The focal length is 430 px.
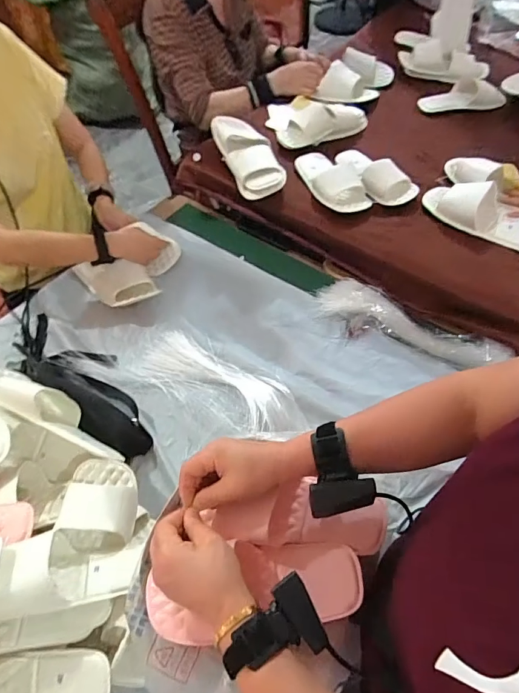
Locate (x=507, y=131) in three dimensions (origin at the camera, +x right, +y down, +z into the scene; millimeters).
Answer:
(667, -556, 1172)

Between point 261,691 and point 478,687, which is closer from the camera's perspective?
point 478,687

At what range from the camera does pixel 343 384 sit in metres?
0.853

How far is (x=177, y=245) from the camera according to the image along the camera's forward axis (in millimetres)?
1123

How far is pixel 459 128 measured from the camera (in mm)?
1196

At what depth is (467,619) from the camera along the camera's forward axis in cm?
21.6

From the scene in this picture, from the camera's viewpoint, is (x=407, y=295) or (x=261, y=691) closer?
(x=261, y=691)

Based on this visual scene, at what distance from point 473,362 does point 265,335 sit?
0.435 m

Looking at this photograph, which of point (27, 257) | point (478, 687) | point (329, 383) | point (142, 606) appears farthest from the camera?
point (27, 257)

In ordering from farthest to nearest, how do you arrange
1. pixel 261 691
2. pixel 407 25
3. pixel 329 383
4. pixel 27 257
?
pixel 407 25 > pixel 27 257 > pixel 329 383 > pixel 261 691

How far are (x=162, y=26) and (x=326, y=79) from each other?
441 mm

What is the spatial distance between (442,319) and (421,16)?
3.933 feet

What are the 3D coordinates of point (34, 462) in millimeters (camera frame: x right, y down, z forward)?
(-368, 202, 744)

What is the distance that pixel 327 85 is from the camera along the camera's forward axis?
130.9 centimetres

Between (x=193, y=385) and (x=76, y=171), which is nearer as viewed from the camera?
(x=193, y=385)

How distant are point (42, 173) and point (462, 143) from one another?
1011 mm

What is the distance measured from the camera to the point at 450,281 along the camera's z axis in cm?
88.2

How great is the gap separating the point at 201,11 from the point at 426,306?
104.2 centimetres

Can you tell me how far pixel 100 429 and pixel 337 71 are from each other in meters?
1.157

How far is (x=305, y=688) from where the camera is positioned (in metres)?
0.315

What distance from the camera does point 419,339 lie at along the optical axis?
0.883 m

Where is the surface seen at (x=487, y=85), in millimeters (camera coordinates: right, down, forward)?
(651, -717, 1267)

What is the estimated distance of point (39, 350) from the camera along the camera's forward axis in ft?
3.231
